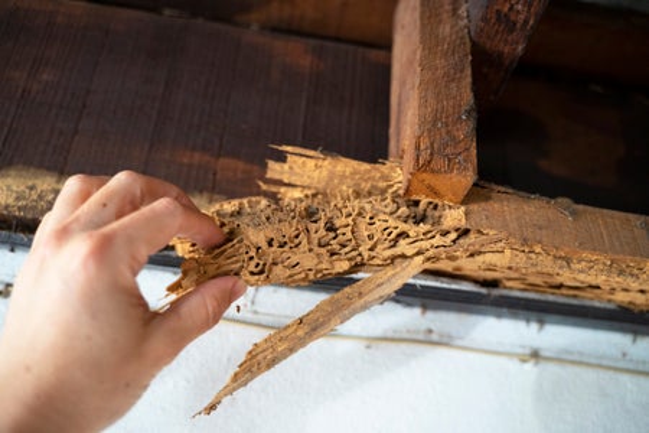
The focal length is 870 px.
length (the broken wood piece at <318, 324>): 14.5 centimetres.
